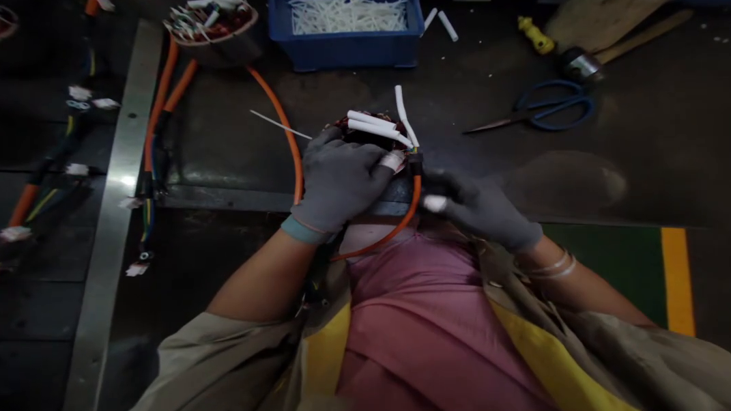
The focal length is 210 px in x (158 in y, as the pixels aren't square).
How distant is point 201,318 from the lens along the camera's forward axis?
247 mm

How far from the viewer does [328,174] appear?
22.1 cm

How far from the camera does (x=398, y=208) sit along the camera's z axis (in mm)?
309

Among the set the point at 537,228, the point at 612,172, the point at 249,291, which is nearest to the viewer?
the point at 537,228

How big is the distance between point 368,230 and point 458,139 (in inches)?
10.64

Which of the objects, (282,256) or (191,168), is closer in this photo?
(282,256)

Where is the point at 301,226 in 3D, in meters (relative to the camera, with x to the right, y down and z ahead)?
(-0.064, 0.028, 0.232)

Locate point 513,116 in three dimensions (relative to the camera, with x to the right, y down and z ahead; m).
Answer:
(0.221, -0.177, 0.292)

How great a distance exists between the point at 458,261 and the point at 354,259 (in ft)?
0.642

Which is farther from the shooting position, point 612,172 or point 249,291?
point 612,172

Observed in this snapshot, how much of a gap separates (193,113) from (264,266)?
0.335m

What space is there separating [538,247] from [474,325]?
0.130m

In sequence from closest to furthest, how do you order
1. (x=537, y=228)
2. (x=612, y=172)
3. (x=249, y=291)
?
(x=537, y=228) < (x=249, y=291) < (x=612, y=172)

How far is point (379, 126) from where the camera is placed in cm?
24.6

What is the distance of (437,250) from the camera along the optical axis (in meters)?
0.371

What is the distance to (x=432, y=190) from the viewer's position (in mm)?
280

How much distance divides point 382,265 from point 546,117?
40.0 cm

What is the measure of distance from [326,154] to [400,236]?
0.944ft

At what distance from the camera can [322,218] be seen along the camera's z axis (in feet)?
0.756

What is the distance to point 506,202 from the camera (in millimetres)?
214

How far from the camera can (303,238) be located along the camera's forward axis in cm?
22.8

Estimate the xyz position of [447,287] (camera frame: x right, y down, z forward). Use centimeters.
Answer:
(10.0, 13.2, 24.8)
